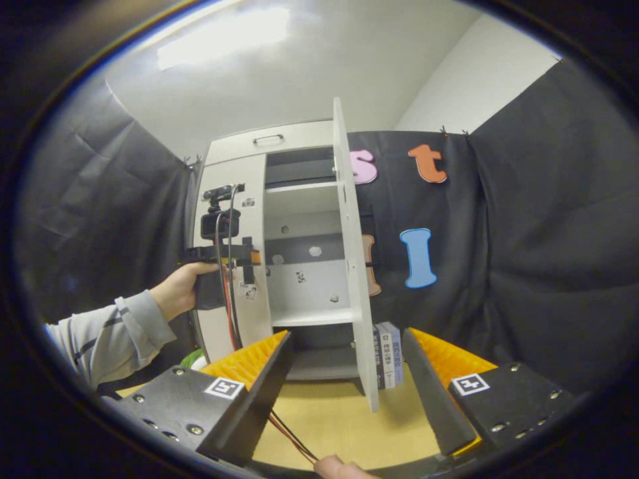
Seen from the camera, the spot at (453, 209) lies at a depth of 61.9 cm.
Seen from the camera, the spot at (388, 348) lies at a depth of 33.9 cm.
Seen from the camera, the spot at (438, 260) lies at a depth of 58.6 cm.
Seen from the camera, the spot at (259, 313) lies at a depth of 34.4 cm.
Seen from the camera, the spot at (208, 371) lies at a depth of 7.8 cm.
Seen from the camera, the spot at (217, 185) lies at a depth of 41.2 cm.
